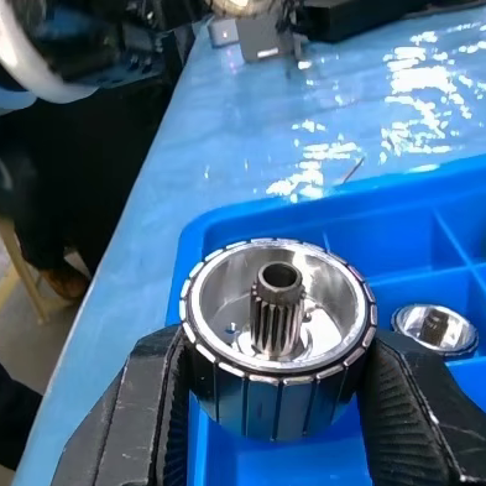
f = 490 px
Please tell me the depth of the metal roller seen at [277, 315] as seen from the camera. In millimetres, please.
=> 83 millimetres
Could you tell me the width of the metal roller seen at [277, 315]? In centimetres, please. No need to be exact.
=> 3 centimetres
